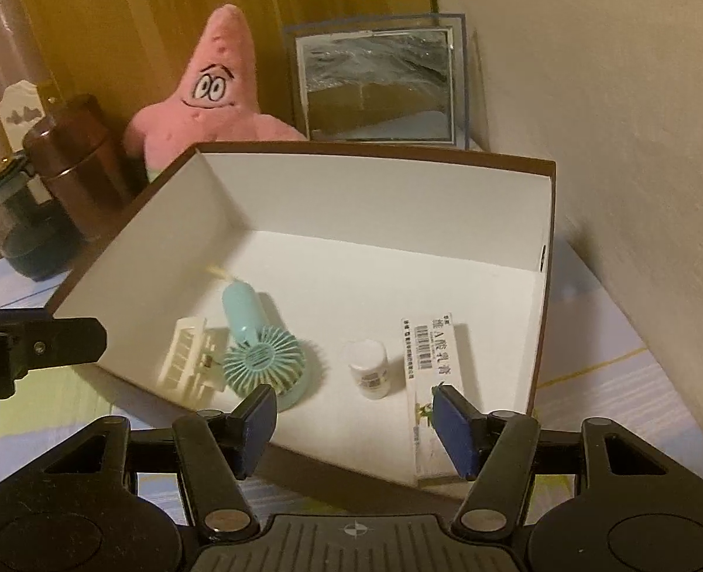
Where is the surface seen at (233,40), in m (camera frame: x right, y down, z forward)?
(-0.128, -0.267, 0.410)

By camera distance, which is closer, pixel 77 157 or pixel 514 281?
pixel 514 281

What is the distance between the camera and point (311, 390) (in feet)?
1.090

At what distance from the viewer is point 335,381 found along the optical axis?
1.096ft

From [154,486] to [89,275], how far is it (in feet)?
0.586

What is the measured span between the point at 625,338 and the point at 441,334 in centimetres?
16.0

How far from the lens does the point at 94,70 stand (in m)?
0.427

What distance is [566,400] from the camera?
0.287 metres

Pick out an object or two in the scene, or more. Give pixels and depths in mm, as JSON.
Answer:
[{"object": "small white bottle", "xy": [369, 368], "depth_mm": 284}, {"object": "long white medicine carton", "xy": [429, 353], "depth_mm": 305}, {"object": "brown canister", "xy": [75, 160], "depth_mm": 415}, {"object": "pink star plush", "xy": [213, 95], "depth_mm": 431}, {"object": "cream plastic rack", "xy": [189, 356], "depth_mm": 340}, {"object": "wall", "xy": [678, 177], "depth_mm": 225}]

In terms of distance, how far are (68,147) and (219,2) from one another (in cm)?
24.3

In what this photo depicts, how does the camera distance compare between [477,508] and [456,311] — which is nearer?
[477,508]

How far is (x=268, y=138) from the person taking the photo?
1.467ft

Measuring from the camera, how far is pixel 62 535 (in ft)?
0.148

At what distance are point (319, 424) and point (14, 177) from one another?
1.534 ft

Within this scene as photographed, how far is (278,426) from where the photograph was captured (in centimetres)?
31.5

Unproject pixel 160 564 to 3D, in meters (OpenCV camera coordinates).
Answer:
(-0.025, 0.036, 0.045)

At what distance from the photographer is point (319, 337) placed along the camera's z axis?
0.365m

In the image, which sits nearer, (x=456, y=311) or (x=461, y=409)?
(x=461, y=409)
